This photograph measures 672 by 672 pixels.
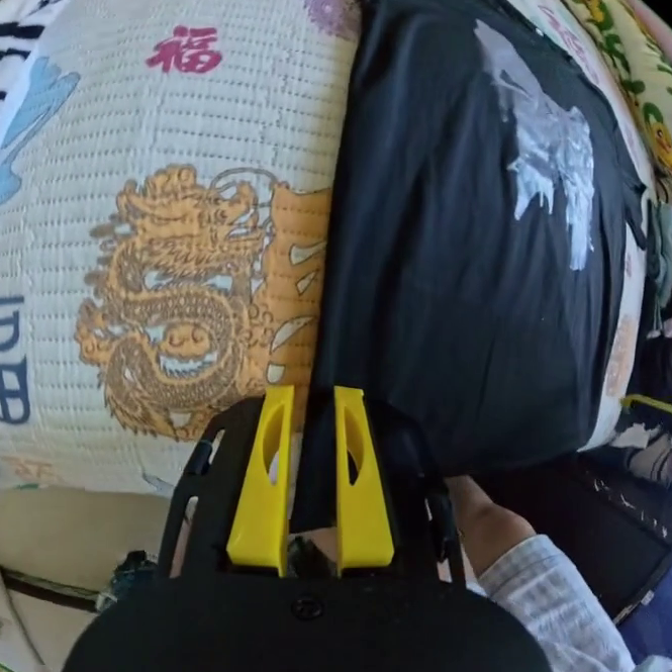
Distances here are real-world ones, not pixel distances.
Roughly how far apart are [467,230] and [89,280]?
0.731 ft

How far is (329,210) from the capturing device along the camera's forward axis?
0.485 feet

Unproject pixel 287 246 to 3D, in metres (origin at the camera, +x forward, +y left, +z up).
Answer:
(0.145, 0.025, 0.048)

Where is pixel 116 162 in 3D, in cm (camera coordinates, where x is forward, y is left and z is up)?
(10.1, 10.5, 9.2)

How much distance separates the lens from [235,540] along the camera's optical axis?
0.054m

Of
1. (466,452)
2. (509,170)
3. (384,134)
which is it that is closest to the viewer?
(384,134)

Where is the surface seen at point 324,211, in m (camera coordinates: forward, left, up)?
(0.149, 0.005, 0.068)

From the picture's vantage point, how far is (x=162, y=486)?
137 millimetres

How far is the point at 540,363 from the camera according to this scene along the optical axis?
0.233 m

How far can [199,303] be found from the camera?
0.432 feet

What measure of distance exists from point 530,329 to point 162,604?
11.16 inches

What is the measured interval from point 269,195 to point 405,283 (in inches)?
3.58

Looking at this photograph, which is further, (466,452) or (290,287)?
(466,452)

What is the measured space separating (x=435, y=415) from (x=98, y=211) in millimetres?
245

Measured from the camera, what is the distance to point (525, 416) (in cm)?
24.2

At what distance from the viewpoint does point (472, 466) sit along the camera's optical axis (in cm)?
23.1

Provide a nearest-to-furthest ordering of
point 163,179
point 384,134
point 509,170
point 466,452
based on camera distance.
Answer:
point 163,179
point 384,134
point 509,170
point 466,452

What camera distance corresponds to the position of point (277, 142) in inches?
5.22

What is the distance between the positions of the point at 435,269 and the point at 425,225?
0.090 ft

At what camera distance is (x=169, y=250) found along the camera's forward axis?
0.122 m

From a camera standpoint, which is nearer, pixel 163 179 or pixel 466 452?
pixel 163 179

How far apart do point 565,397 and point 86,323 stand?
0.432m

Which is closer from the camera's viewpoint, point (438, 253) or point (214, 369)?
point (214, 369)
